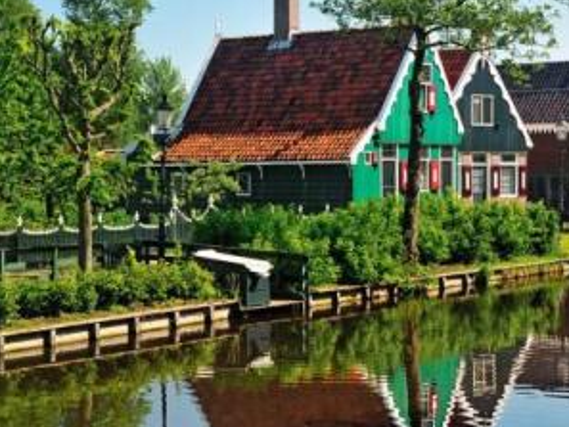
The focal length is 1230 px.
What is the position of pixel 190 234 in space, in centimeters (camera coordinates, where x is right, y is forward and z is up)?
(-273, 3607, -61)

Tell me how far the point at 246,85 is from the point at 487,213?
13.1 m

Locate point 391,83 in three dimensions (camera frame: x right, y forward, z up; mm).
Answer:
(3977, 45363, 4827)

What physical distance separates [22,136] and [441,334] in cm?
2059

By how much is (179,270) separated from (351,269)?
629 centimetres

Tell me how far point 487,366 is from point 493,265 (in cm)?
1524

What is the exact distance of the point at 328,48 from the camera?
48644 mm

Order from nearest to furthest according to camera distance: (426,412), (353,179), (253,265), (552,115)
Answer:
(426,412)
(253,265)
(353,179)
(552,115)

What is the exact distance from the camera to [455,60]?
51648 mm

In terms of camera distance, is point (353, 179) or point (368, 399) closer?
point (368, 399)

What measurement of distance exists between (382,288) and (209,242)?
5045 millimetres

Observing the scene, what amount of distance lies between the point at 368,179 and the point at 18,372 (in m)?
23.3

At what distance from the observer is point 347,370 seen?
23.8 m

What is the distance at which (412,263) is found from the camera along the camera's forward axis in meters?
36.4

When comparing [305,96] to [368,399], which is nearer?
[368,399]

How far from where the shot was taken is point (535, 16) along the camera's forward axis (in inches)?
1412

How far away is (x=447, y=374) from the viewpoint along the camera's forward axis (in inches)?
930

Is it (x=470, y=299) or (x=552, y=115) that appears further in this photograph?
(x=552, y=115)

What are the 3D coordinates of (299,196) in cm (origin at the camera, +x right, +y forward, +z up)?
(56, 4478, 63)

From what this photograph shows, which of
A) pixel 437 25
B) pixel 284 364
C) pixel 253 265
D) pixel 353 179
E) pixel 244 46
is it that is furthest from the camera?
pixel 244 46

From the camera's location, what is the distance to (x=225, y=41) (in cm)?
5260

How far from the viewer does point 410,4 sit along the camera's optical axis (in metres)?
35.9

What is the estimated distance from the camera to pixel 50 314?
26167 millimetres
